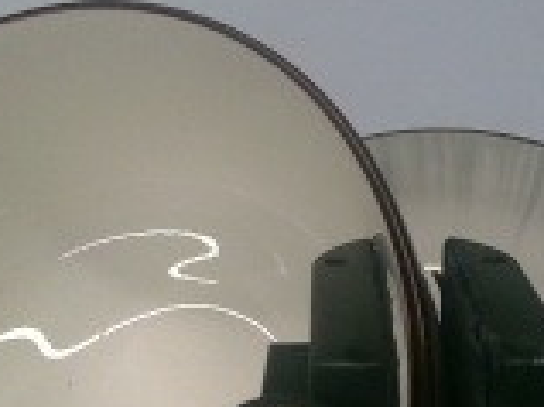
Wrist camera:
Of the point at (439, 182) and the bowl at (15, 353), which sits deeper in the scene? That would be the point at (439, 182).
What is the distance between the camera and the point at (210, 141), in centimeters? Its depth is about 12.2 centimeters.
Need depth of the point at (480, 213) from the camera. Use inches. I'd estimate 8.7 inches.
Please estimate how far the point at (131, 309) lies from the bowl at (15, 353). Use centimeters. roughly 2.6 centimeters
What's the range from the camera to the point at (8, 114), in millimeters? Roughly 135 millimeters from the viewpoint.
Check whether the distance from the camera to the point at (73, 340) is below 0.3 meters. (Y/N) Y.
